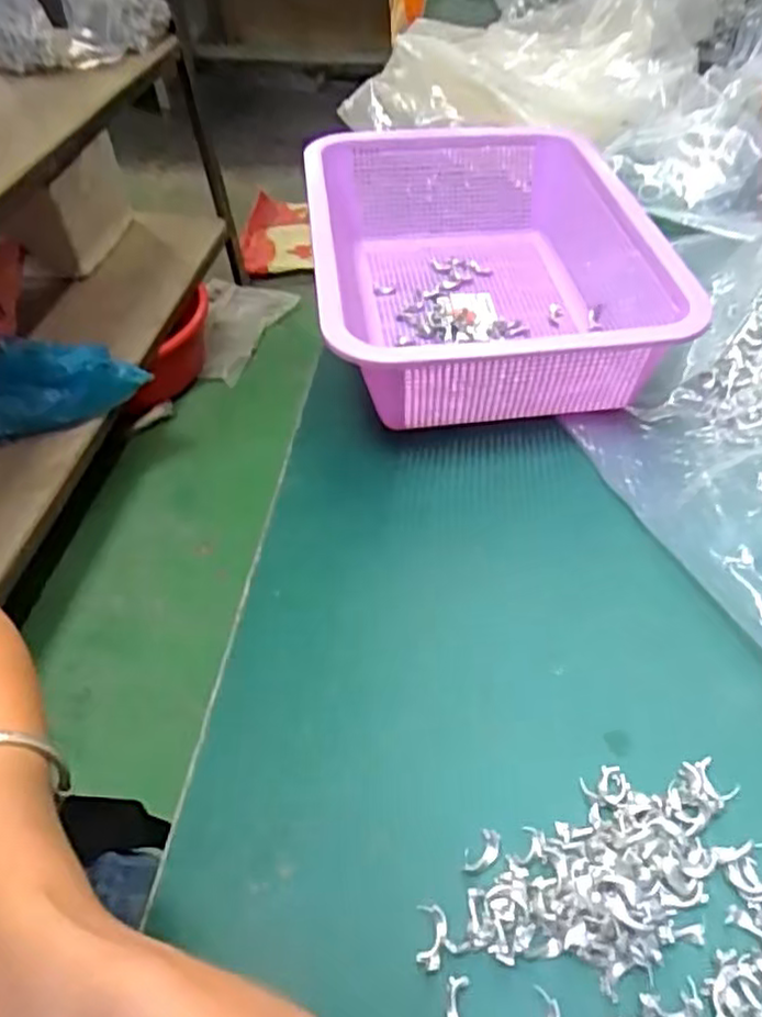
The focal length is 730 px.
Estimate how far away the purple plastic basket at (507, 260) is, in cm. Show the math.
Opposite edges: (314, 288), (705, 291)
Physical size ≈ 27.3 cm
Apparent size = √((705 - 314)² + (291 - 288)²) = 391 px
Depth = focal length · physical size / apparent size = 730 · 27.3 / 391 = 51.0 cm
